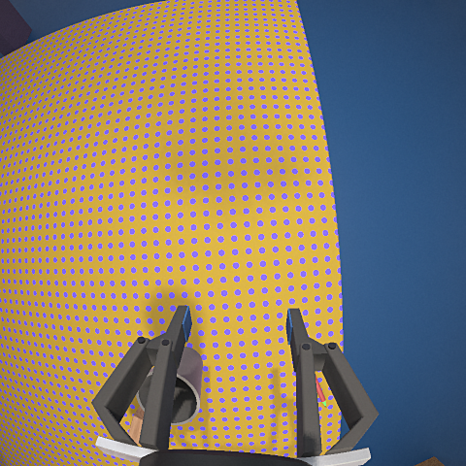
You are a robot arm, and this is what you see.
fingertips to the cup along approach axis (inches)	1.5
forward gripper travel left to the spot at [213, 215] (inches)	7.1
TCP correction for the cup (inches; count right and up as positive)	[-3.1, -6.4]
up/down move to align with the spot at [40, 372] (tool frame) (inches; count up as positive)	-8.0
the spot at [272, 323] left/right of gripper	right
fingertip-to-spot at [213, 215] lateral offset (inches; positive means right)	-1.6
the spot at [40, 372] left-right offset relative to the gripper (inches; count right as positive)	-13.6
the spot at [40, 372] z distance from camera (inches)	11.3
